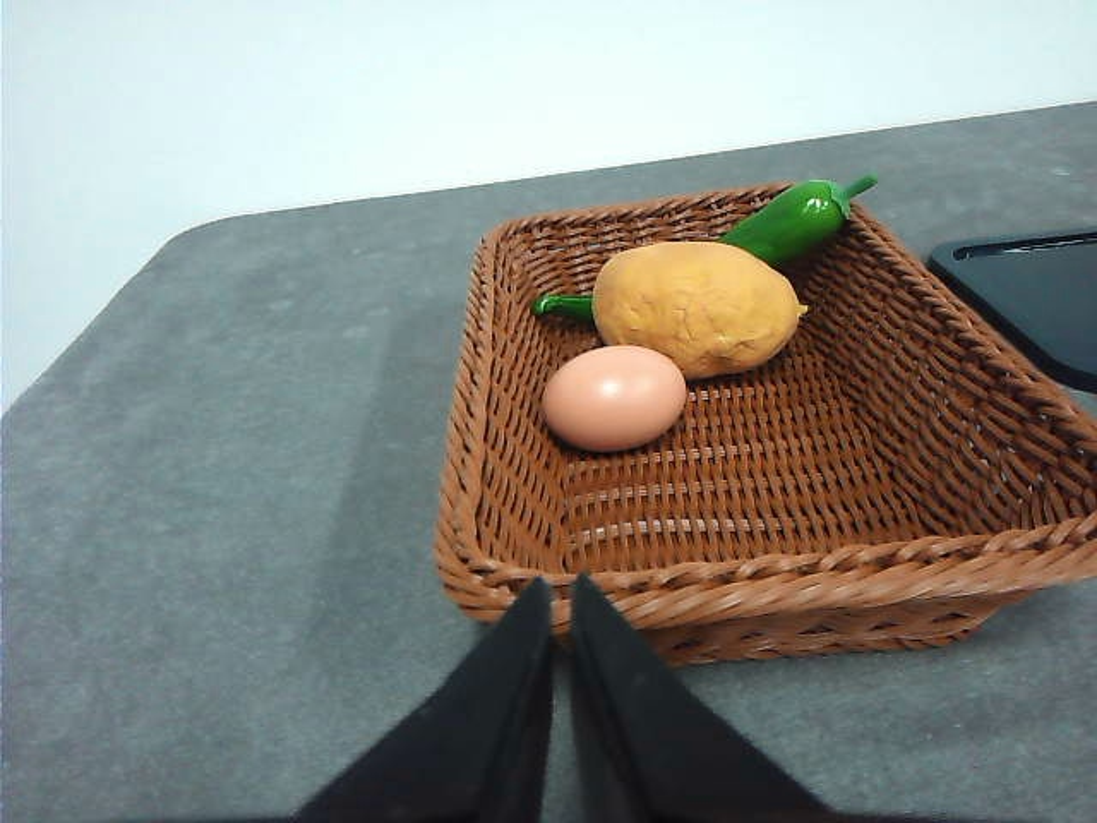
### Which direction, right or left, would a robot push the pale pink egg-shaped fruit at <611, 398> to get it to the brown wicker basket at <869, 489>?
Right.

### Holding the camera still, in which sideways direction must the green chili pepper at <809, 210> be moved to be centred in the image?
Left.

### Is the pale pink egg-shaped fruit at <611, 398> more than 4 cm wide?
Yes.

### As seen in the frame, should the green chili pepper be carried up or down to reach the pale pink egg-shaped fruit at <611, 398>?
Down.

